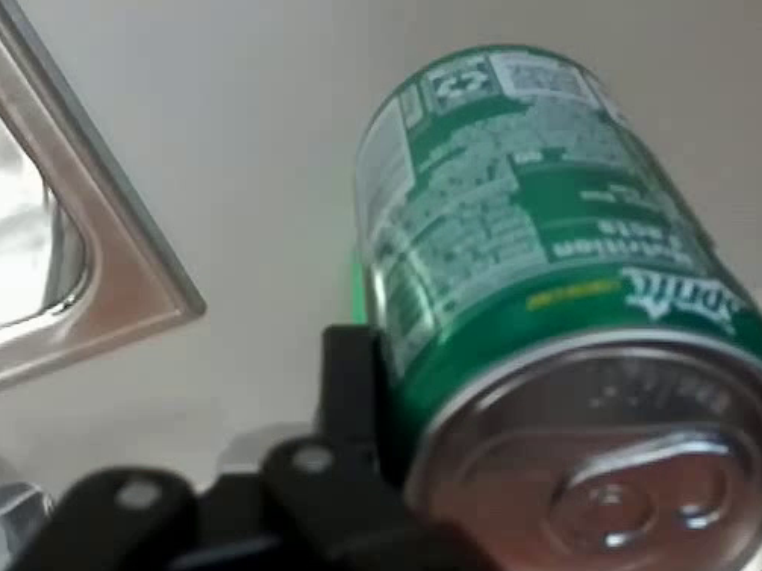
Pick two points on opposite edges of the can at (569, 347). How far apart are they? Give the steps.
Actual size ~ 5.1 cm
Edge pixels: (412, 456), (713, 248)
Apparent size = sqrt((713 - 412)**2 + (456 - 248)**2) = 366 px
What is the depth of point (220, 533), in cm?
11.7
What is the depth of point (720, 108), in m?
0.551
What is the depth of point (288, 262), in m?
0.578
